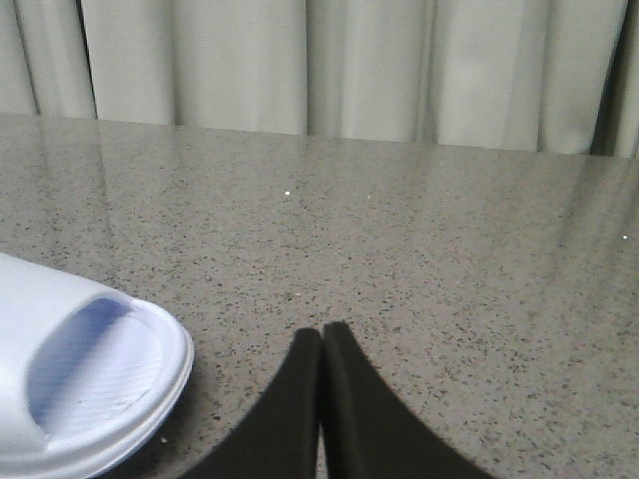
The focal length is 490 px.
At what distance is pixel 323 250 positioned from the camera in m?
0.34

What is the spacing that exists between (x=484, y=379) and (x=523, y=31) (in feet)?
1.50

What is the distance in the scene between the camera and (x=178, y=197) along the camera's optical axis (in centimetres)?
40.9

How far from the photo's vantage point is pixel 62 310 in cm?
19.1

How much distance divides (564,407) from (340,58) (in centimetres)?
46.8

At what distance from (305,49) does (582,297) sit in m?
0.42

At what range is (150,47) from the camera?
591 millimetres

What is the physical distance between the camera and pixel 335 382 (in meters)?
0.09

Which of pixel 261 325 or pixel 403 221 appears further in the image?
pixel 403 221

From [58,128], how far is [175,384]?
1.596 ft

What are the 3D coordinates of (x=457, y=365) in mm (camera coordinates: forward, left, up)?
(240, -66, -67)

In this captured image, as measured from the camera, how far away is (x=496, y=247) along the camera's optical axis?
1.176ft

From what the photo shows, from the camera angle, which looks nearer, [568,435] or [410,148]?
[568,435]

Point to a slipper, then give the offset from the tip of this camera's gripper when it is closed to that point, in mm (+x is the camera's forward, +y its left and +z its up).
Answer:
(81, 379), offset (72, 93, -26)

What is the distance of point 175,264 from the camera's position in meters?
0.31

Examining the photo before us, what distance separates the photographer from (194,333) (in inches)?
9.85

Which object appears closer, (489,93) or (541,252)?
(541,252)

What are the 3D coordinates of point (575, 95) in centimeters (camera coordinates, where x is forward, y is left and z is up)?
(57.6, -29.5, 15.7)
